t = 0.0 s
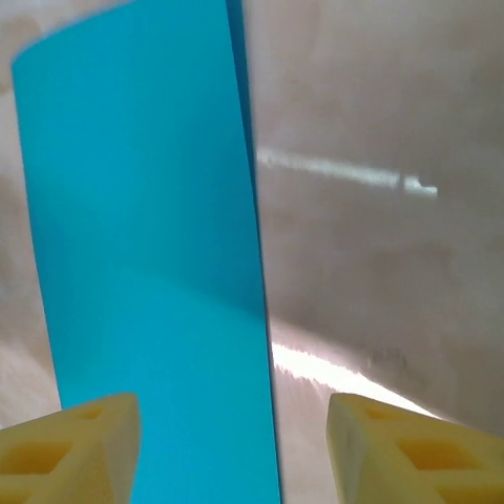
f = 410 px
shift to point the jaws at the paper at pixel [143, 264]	left 3.0 cm, then up 1.1 cm
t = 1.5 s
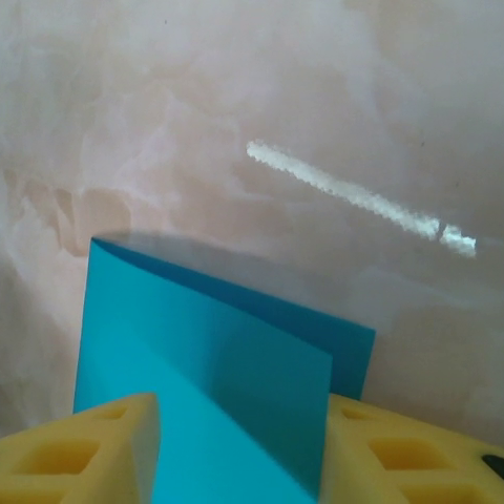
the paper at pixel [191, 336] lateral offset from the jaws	left 1.2 cm
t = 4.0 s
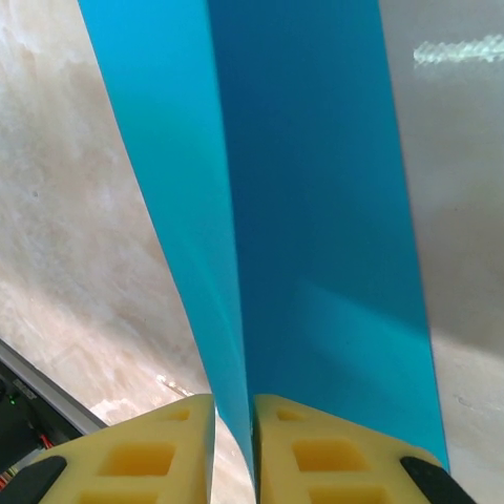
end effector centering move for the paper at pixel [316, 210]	right 2.1 cm, then up 3.8 cm
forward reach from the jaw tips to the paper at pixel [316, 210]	3.0 cm
